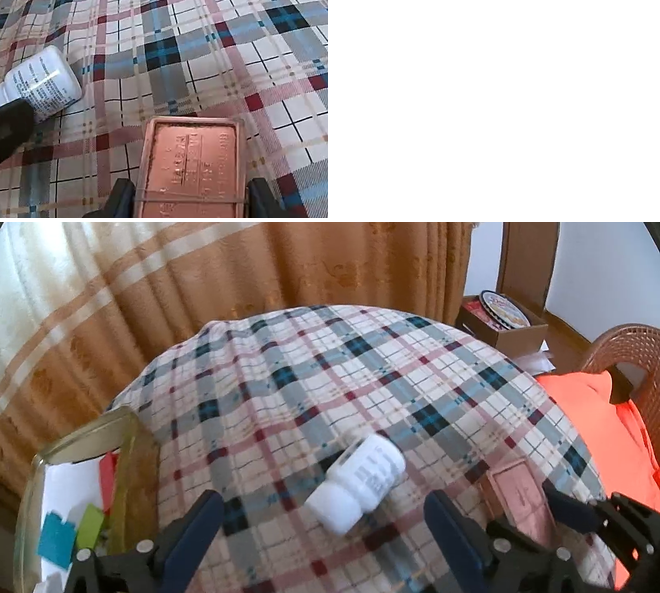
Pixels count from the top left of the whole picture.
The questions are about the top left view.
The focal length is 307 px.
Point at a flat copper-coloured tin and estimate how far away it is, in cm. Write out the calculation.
Location: (190, 203)
Opposite edges: (135, 203), (243, 209)
Size in pixels = sqrt((243 - 135)**2 + (209 - 203)**2) = 108 px
Physical size ~ 4.0 cm
Distance from the camera = focal length * physical size / size in pixels = 307 * 4.0 / 108 = 11.4 cm
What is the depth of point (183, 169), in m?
0.117
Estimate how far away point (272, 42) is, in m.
0.169
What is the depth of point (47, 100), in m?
0.157
